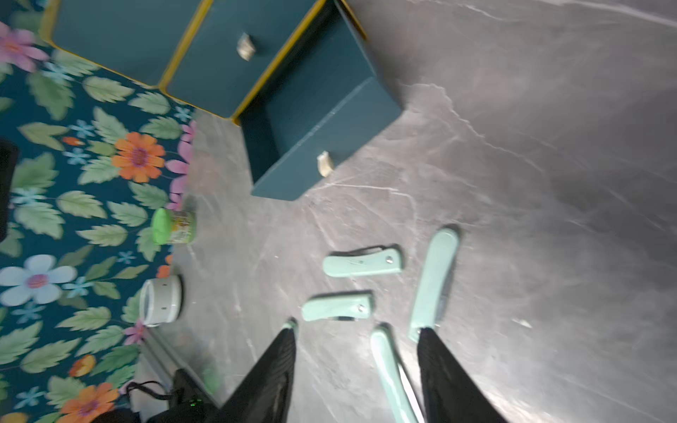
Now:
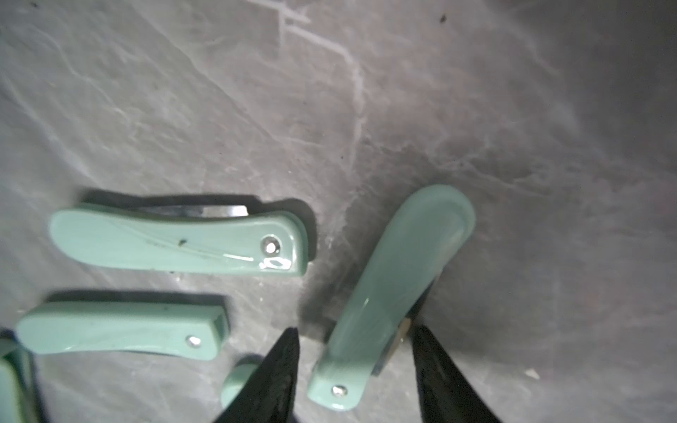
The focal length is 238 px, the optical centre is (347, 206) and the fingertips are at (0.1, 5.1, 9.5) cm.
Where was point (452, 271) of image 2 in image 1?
[462, 265]
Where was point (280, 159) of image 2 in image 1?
[391, 230]
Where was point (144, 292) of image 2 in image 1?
[343, 291]
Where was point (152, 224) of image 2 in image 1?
[352, 256]
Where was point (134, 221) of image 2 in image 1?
[347, 257]
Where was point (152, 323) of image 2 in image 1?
[346, 299]
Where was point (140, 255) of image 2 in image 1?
[348, 269]
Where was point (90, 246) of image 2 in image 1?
[333, 268]
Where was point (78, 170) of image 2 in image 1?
[331, 245]
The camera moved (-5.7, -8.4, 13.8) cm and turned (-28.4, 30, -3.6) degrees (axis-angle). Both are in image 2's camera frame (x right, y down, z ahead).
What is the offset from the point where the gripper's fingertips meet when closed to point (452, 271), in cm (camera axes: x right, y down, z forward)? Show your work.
Match in image 1: (462, 265)
Lens distortion: small
With the camera's turn undone = (462, 265) rotated by (28.4, -30, 3.6) degrees = (327, 145)
Disparity in y = 145 - 271 = -126 px
Pixels from centre = 145 - 206 = -61 px
Depth = (focal length * move down - pixels from centre * move ahead) / disparity = (238 * (-8.4) - (-61) * 13.8) / (-126) = (-1999.2 - (-841.8)) / (-126) = -1157.4 / (-126) = 9.2 cm
Right of the camera = (x - centre x) * depth / focal length = (452 - 347) * 9.2 / 238 = 4.1 cm
Down from the camera = (y - centre y) * depth / focal length = (271 - 206) * 9.2 / 238 = 2.5 cm
From the fingertips = (right, down, depth) - fingertips = (4.1, 2.5, 9.2) - (0.1, 5.1, 9.5) = (4.0, -2.6, -0.3) cm
Between the fingers? no
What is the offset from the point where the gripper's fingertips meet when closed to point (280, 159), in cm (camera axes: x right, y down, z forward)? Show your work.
Match in image 1: (391, 230)
Lens distortion: small, but non-square pixels can throw off triangulation
Estimated depth ~ 8.3 cm
Right of the camera ~ -2.4 cm
Down from the camera ~ -1.5 cm
From the fingertips = (right, down, depth) - fingertips = (-2.4, -1.5, 8.3) - (0.1, 5.1, 9.5) = (-2.5, -6.6, -1.2) cm
Between the fingers? no
